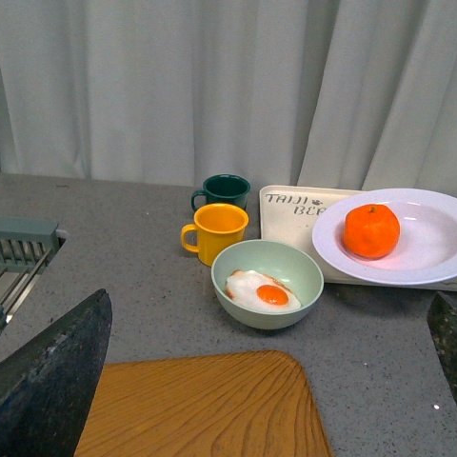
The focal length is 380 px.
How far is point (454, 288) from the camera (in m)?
0.534
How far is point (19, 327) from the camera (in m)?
0.439
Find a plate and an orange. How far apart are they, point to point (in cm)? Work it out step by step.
Plate: pixel (432, 248), depth ≈ 46.5 cm
Orange: pixel (371, 230), depth ≈ 46.2 cm
Gap in the image plane ≈ 8.0 cm
Depth gap = 46.5 − 46.2 = 0.3 cm
Straight-line distance = √(gap in the image plane² + depth gap²) = √(8.0² + 0.3²) = 8.0 cm
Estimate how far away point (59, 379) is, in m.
0.075
